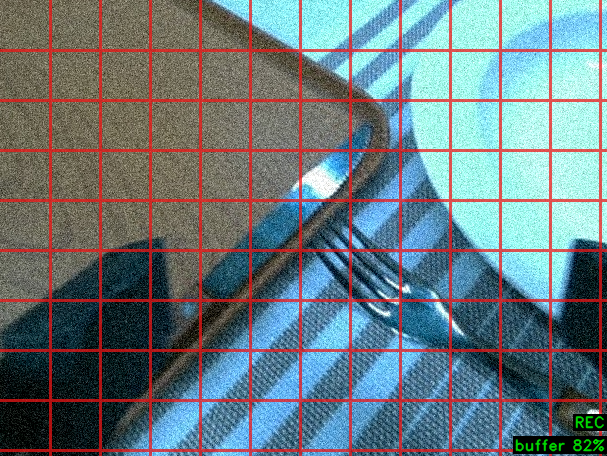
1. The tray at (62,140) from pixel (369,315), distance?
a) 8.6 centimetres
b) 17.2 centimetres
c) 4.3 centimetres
b)
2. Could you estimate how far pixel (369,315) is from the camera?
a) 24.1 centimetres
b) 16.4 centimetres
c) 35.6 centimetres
b)
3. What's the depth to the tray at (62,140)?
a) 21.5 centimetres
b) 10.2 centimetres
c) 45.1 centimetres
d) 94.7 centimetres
a)
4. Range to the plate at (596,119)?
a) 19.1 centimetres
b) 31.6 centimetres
a)
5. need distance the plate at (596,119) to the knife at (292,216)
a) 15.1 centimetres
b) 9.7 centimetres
a)
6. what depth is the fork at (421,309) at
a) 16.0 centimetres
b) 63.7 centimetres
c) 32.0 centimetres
a)
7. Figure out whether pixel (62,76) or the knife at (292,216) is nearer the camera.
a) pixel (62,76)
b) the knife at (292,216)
b)
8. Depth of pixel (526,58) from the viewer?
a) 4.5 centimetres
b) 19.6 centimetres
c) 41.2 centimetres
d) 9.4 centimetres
b)
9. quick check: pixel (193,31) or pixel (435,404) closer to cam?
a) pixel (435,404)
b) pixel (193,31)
a)
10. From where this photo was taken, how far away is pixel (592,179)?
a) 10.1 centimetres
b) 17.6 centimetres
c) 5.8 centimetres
b)
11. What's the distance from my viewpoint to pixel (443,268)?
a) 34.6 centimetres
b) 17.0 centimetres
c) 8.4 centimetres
b)
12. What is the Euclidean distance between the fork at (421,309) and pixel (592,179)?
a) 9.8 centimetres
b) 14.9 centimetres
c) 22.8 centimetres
a)
